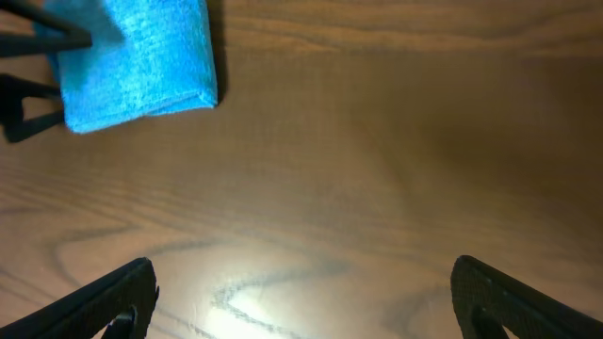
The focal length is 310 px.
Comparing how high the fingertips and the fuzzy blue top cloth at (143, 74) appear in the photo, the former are lower.
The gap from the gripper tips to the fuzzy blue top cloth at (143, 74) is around 10in.
